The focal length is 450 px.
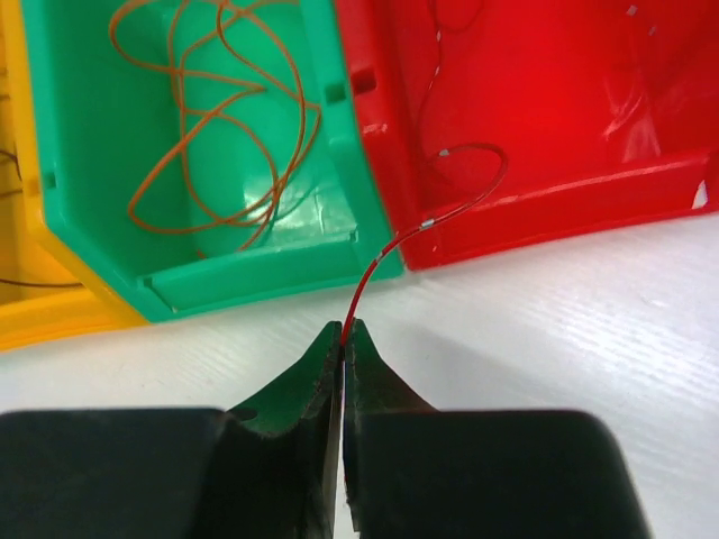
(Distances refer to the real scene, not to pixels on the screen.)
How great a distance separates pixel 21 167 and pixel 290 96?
12.0 centimetres

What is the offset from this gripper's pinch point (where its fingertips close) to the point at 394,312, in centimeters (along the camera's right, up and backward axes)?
(2.1, 0.0, -6.0)

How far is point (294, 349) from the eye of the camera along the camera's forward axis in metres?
0.22

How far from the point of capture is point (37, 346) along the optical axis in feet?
0.85

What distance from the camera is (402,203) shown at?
0.16m

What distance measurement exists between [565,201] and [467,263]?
2.21 inches

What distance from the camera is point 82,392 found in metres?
0.25

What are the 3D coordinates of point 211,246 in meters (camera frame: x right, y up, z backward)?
(-0.077, 0.014, -0.229)

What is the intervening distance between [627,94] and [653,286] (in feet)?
0.27

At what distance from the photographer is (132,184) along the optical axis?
200 mm

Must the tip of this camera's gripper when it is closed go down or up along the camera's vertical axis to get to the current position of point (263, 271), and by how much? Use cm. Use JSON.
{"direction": "up", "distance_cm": 2.0}

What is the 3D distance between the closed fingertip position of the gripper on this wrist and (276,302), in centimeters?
8.4

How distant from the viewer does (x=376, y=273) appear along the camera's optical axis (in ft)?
0.60

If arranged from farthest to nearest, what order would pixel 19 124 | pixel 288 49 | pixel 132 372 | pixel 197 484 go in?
pixel 132 372, pixel 288 49, pixel 19 124, pixel 197 484

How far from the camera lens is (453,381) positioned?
20.2 cm

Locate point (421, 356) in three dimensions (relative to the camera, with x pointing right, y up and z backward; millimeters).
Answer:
(28, -39, -206)

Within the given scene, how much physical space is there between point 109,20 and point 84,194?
0.09m

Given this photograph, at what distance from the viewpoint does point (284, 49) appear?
22.1cm

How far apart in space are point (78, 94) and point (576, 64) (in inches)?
8.25

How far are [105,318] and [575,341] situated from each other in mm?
214

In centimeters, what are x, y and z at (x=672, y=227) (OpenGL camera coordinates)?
(13.0, 1.9, -18.3)

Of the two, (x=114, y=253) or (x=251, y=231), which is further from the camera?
(x=251, y=231)

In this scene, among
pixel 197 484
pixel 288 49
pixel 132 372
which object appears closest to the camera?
pixel 197 484

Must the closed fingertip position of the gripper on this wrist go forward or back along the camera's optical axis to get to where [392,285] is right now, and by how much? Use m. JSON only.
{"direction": "forward", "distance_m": 0.061}

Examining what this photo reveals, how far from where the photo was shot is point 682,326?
0.18 m

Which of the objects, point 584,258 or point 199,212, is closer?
point 584,258

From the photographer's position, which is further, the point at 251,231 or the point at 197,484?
the point at 251,231
